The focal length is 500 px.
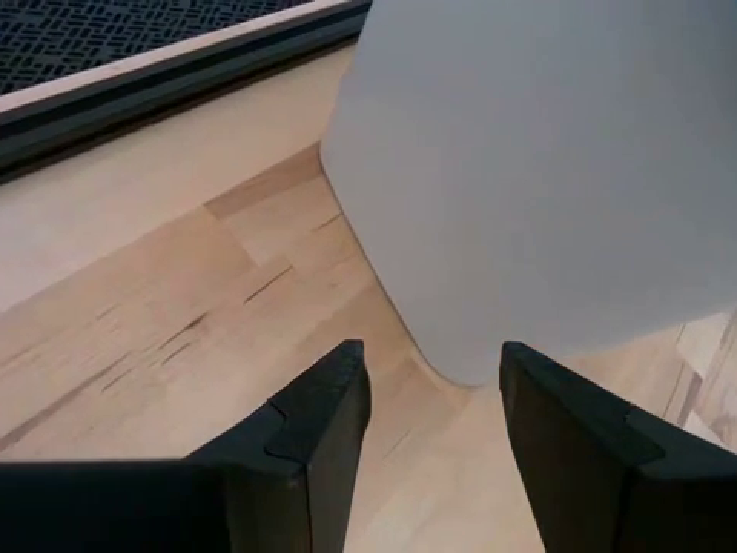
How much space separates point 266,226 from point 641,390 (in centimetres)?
27.5

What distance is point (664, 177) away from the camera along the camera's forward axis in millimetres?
143

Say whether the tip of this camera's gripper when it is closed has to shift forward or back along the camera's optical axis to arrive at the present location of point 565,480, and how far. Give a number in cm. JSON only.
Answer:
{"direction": "back", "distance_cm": 3.4}

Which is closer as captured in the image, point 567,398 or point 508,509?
point 567,398

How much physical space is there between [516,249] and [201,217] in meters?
0.163

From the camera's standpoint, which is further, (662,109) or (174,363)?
(174,363)

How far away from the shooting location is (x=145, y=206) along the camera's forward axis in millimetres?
256

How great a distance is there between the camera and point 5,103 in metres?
0.246

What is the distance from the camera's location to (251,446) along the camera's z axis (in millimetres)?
62

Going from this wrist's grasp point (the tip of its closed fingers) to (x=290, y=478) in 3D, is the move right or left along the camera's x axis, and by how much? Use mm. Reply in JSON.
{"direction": "left", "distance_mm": 24}

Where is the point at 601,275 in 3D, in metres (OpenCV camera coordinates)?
(0.084, 0.000, 0.175)

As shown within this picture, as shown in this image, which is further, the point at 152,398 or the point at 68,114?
the point at 68,114

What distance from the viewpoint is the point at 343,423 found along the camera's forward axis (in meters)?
0.080

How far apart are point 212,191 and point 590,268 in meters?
0.196

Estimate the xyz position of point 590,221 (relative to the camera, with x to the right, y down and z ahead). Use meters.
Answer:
(0.077, -0.019, 0.169)

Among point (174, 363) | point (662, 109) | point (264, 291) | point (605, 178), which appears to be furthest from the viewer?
point (264, 291)

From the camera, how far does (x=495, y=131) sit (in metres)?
0.186

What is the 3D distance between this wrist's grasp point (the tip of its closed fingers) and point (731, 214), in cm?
9.8

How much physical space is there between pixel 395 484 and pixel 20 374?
17.2 centimetres

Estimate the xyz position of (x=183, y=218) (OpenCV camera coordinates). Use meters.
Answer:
(-0.095, -0.030, 0.261)

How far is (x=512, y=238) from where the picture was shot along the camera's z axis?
20.0cm

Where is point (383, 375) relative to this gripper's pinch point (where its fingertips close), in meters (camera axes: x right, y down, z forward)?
(-0.007, 0.033, 0.159)

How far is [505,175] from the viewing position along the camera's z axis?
0.623 feet

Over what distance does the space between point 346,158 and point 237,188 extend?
0.063 m

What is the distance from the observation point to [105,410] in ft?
0.700

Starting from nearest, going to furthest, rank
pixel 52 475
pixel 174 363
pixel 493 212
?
pixel 52 475
pixel 493 212
pixel 174 363

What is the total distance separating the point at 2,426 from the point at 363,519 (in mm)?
155
